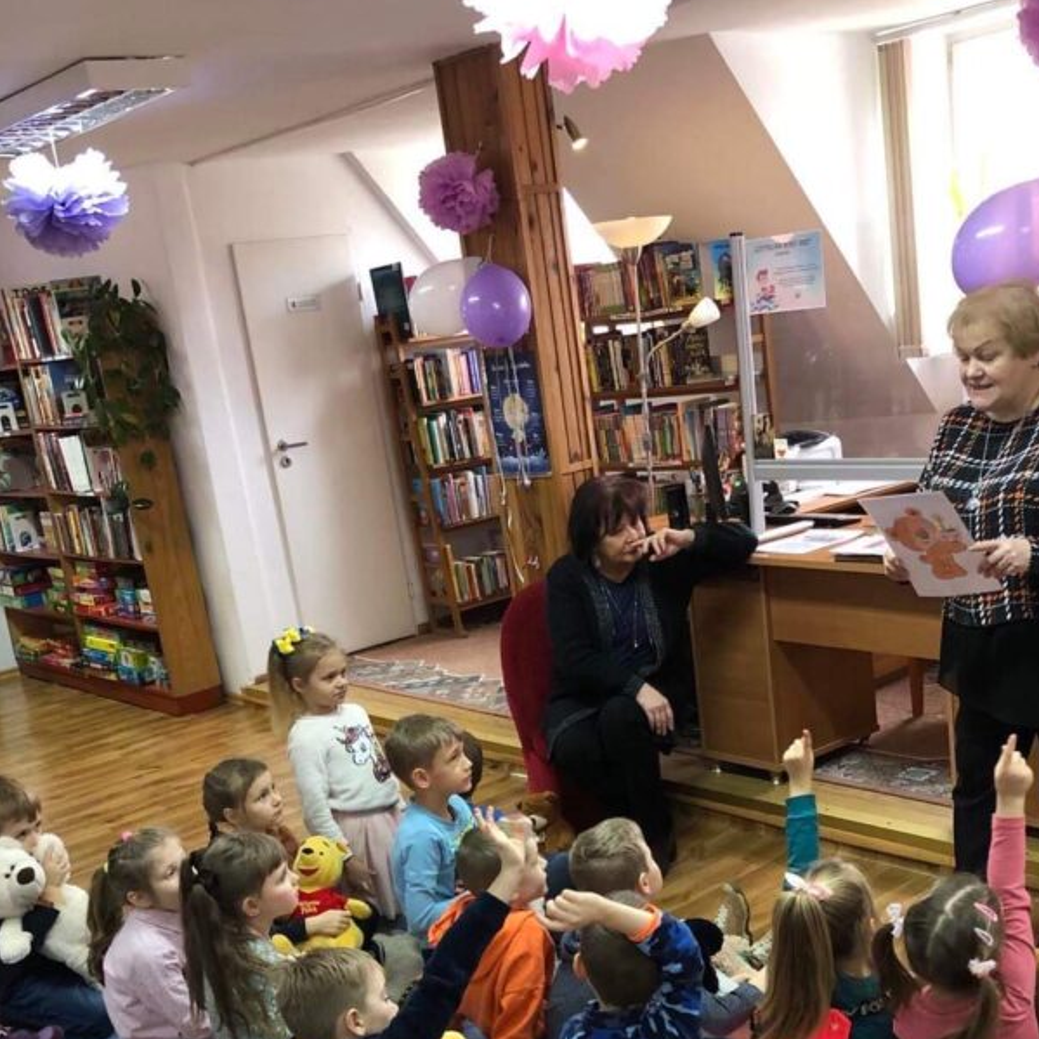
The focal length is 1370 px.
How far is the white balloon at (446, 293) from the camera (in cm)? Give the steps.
Opposite edges: (447, 259), (447, 339)
True span ≈ 26.2 cm
Span in pixels = 339 - 259 = 80 px
Distance from the camera = focal length * true span / span in pixels = 1370 * 26.2 / 80 = 448.7 cm
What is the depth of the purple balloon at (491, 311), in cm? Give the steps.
Opposite edges: (495, 264), (495, 350)
True span ≈ 28.0 cm
Span in pixels = 350 - 264 = 86 px
Distance from the camera = focal length * true span / span in pixels = 1370 * 28.0 / 86 = 446.0 cm
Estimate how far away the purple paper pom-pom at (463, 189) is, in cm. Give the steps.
Opposite edges: (458, 151), (458, 235)
True span ≈ 27.0 cm
Span in pixels = 235 - 151 = 84 px
Distance from the camera = focal length * true span / span in pixels = 1370 * 27.0 / 84 = 440.4 cm
